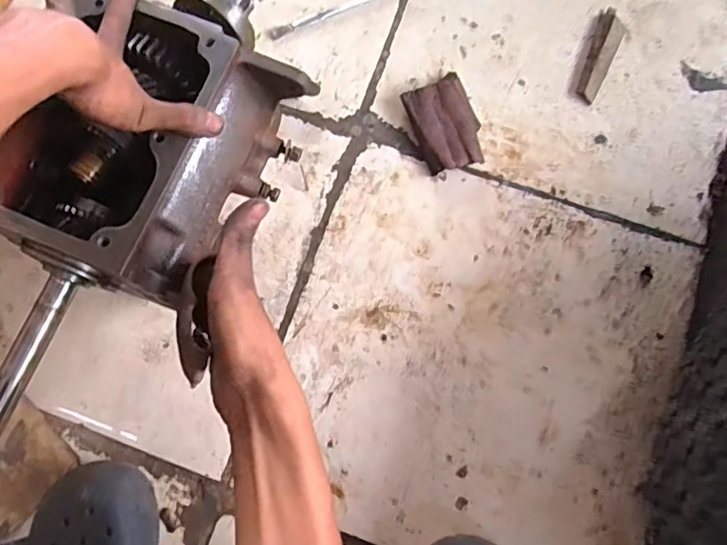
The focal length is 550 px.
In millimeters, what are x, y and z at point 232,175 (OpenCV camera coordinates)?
(-110, -82, 448)

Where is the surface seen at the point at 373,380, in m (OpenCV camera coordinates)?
(0.009, 0.111, 0.570)

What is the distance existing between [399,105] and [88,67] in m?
0.402

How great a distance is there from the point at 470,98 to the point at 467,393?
13.02 inches

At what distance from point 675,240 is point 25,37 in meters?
0.625

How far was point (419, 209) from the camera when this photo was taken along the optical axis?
2.005 ft

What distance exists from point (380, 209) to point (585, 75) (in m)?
0.285

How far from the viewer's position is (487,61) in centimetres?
65.0

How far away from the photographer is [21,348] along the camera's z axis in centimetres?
39.6

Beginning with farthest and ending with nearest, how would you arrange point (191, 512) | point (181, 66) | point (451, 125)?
point (451, 125) → point (191, 512) → point (181, 66)

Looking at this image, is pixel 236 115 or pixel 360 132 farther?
pixel 360 132

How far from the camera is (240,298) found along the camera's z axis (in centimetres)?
31.8

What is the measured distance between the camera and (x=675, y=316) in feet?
1.996

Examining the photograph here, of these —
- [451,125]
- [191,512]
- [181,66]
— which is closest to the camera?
[181,66]

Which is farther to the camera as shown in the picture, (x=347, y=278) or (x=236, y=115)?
(x=347, y=278)

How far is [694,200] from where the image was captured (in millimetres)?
630

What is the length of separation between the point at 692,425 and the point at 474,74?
1.364ft

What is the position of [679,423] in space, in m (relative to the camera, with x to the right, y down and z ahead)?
(0.265, 0.127, 0.496)

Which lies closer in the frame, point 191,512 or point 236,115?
point 236,115

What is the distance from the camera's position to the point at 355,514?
1.793ft

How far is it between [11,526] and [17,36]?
1.569ft

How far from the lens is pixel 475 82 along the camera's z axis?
644 mm

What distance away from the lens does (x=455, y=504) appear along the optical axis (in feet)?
1.806
